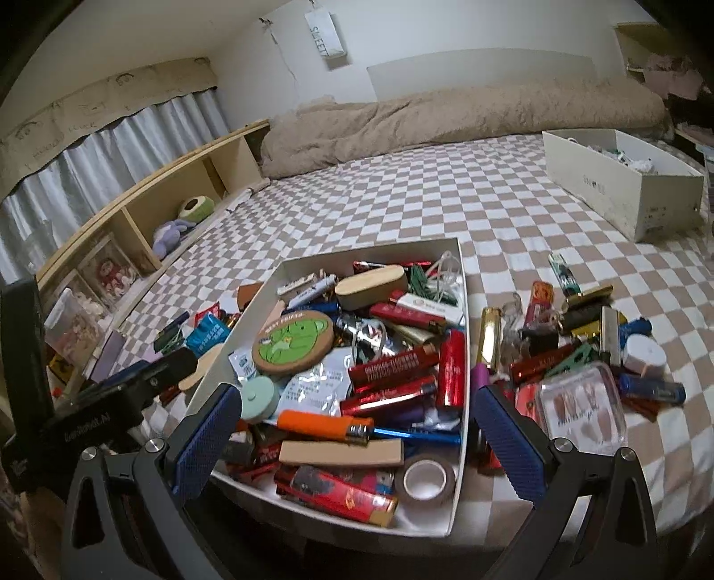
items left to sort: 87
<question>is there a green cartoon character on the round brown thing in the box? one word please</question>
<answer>yes</answer>
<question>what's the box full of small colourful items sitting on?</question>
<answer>a checkered bedspread</answer>
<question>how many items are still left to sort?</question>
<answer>87 items</answer>
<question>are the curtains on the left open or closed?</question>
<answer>closed</answer>
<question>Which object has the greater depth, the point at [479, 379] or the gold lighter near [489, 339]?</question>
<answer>gold lighter near [489, 339]</answer>
